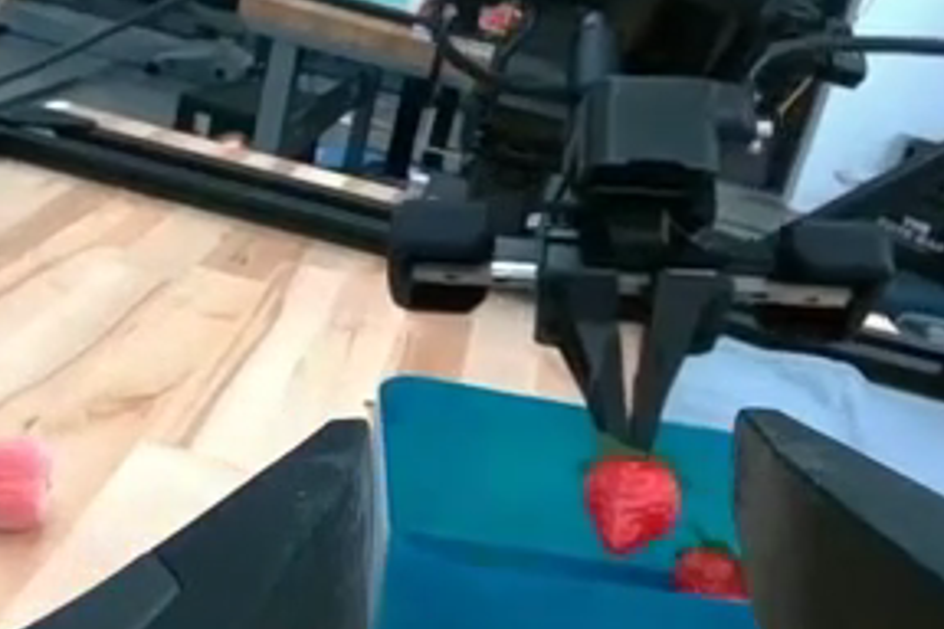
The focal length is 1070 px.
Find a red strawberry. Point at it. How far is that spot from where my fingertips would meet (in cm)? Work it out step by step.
Where the fingertips would meet: at (548, 461), depth ≈ 11.0 cm
Red strawberry: at (630, 489), depth ≈ 36.1 cm
Ahead = object depth - fingertip depth = 36.1 - 11.0 = 25.1 cm
Right of the fingertips ≈ 5.1 cm
Down from the fingertips ≈ 5.4 cm
Total distance = √(ahead² + right² + down²) = √(25.1² + 5.1² + 5.4²) = 26.2 cm
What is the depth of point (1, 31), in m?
4.089
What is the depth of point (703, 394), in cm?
65.8
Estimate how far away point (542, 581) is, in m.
0.326
